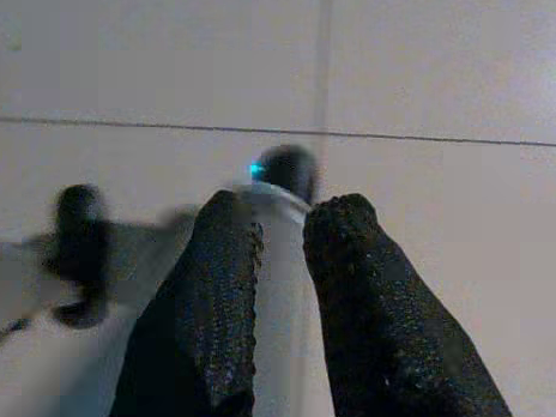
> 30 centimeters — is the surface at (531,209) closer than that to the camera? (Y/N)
N
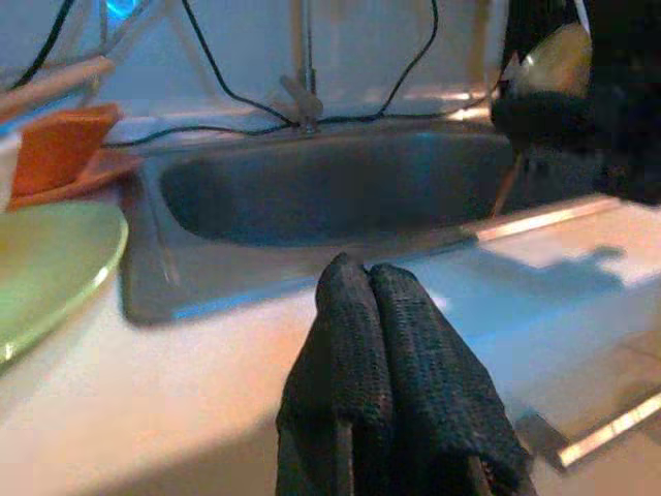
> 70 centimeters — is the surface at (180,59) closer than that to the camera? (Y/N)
Y
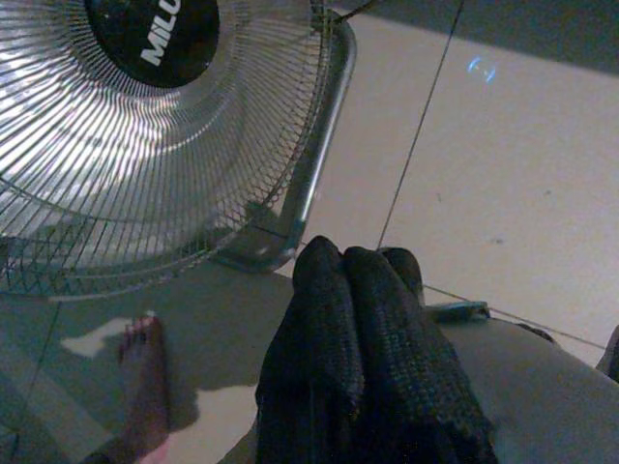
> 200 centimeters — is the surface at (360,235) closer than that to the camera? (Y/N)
Y
